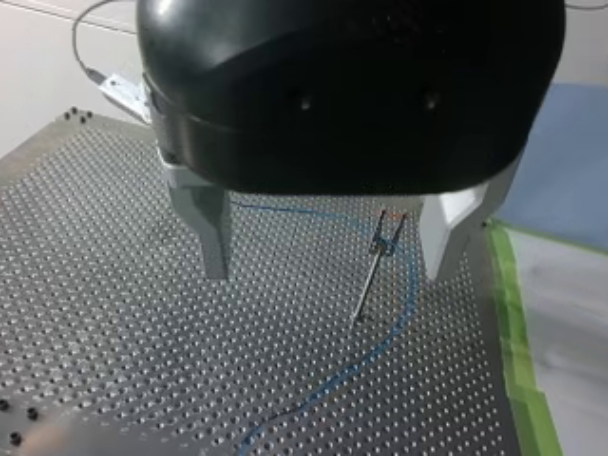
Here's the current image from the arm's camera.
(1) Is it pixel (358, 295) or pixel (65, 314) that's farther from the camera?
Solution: pixel (358, 295)
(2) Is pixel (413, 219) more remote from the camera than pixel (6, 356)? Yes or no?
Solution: yes
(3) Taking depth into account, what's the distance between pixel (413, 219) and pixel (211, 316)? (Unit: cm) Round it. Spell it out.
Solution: forty-seven centimetres
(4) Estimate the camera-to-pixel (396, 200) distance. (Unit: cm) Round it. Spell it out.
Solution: one hundred nine centimetres
